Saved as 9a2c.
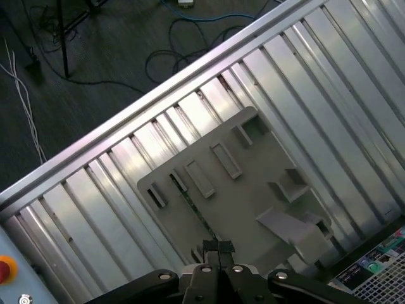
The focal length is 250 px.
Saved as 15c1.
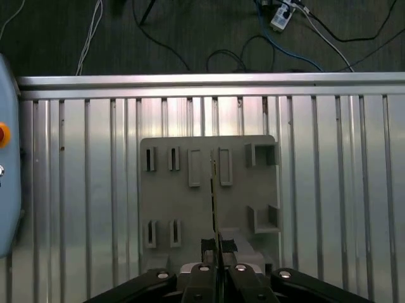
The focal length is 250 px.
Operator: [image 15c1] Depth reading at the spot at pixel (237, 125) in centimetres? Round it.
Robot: 39 cm.
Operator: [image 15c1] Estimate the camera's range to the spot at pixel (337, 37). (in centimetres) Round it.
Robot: 129 cm.
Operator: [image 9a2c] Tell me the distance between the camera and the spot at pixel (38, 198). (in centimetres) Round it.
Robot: 36 cm.
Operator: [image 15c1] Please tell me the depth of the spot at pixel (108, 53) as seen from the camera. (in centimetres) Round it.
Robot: 123 cm.
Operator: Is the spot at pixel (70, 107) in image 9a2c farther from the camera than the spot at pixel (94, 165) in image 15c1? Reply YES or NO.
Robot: YES.
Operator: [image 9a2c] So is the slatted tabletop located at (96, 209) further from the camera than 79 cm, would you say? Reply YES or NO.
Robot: NO.
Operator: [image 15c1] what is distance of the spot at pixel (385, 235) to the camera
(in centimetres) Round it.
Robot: 39 cm.
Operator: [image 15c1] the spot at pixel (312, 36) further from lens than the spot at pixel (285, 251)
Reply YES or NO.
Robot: YES.
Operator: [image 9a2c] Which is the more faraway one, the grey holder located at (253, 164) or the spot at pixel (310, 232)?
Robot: The grey holder located at (253, 164).
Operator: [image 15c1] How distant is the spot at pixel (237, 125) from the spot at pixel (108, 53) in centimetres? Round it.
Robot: 108 cm.
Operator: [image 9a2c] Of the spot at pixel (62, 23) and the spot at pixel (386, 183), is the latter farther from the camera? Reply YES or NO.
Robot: NO.
